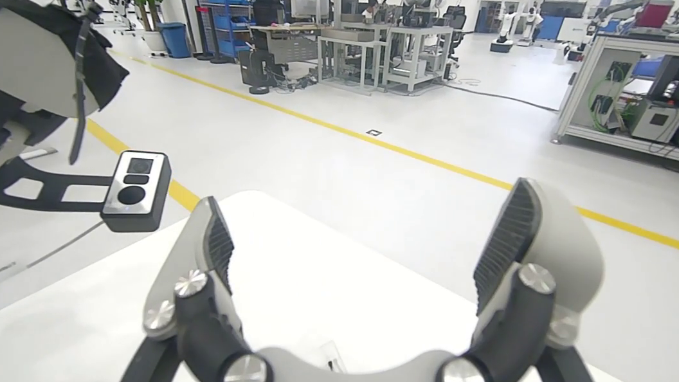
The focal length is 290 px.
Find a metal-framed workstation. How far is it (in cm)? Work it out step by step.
Location: (654, 123)
Endpoints: (648, 153), (674, 40)
Apparent span = √((674 − 648)² + (153 − 40)²) = 116 px
Actual span ≈ 84.6 cm
Distance from the camera = focal length × actual span / apparent span = 290 × 84.6 / 116 = 211.5 cm
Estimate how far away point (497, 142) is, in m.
2.691
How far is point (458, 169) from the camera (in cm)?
223.9
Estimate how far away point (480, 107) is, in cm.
355.2
